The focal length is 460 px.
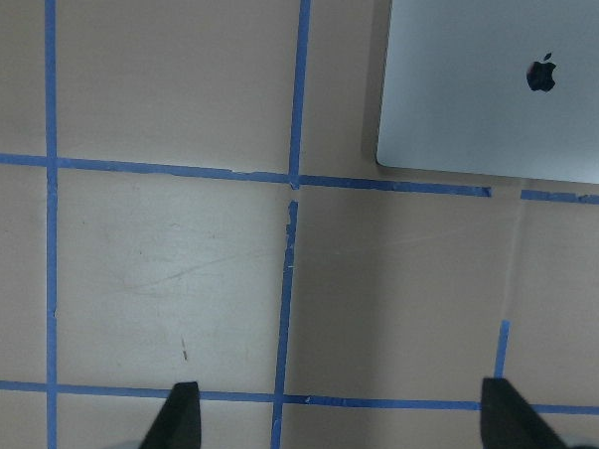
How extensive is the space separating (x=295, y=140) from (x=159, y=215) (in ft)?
0.52

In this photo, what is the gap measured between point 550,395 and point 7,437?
60.1 centimetres

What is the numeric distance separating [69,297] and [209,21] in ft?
1.02

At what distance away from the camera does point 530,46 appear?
45.1 centimetres

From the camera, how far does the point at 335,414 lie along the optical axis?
0.51m

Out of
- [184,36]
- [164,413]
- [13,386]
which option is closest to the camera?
[164,413]

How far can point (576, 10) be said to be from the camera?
448 mm

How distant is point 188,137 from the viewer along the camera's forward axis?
0.46 m

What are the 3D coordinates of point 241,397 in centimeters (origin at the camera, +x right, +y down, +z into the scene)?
(-6.3, 18.9, 50.1)

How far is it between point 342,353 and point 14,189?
0.38m

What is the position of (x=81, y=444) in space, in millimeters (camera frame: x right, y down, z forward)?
(-237, 240, 501)

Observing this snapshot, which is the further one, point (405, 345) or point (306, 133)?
point (405, 345)

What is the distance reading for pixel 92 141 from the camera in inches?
17.91

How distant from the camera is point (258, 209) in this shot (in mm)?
472

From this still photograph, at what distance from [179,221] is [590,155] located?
1.399 ft

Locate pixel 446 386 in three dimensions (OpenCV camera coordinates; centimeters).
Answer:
(16.3, 18.0, 51.0)

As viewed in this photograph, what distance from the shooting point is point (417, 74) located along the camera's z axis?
1.479 ft

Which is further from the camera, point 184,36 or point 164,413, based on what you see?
point 184,36

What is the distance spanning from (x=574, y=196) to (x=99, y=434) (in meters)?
0.57

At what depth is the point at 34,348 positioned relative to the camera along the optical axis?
0.48 m

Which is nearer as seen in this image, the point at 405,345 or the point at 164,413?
the point at 164,413

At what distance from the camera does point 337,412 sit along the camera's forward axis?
0.51m

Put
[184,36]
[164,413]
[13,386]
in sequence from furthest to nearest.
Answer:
[13,386], [184,36], [164,413]
